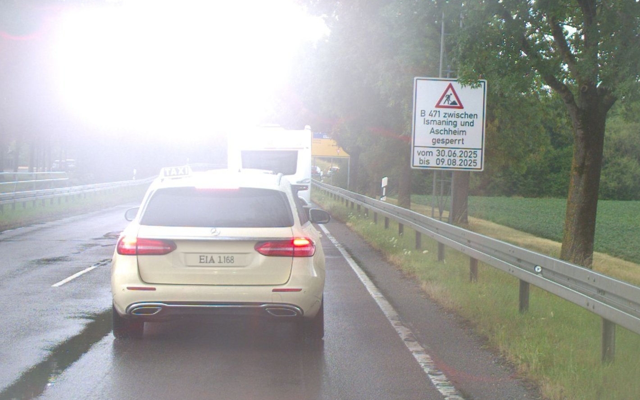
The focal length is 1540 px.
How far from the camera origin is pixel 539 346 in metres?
12.3

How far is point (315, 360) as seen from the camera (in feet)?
40.7

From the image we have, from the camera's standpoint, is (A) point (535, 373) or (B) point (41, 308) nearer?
(A) point (535, 373)

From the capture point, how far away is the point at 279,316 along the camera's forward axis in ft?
40.7

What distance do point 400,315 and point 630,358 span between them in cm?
436

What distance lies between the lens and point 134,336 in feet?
41.1

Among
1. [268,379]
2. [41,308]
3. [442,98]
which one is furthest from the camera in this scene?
[442,98]

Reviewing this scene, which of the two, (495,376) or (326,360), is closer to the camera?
(495,376)

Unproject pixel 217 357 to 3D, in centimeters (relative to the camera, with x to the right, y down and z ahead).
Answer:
(-82, 126, 1239)

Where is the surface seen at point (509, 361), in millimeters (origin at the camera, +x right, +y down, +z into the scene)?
(1486, 1265, 12132)

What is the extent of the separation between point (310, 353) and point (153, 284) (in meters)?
1.38

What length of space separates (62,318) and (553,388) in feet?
21.4

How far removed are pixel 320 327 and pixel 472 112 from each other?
30.1 meters

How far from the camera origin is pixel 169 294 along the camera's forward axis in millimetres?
12254

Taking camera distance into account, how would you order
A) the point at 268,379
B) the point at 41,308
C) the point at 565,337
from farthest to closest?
the point at 41,308, the point at 565,337, the point at 268,379

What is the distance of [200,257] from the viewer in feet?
40.9

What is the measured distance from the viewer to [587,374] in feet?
35.2

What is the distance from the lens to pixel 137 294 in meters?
12.1

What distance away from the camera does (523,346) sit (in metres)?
12.8

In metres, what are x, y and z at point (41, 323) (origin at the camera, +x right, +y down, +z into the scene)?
(-2.69, 1.19, 14.94)

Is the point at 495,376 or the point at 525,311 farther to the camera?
the point at 525,311

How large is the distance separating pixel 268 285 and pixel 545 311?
14.4 ft

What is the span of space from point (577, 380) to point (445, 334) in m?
3.65
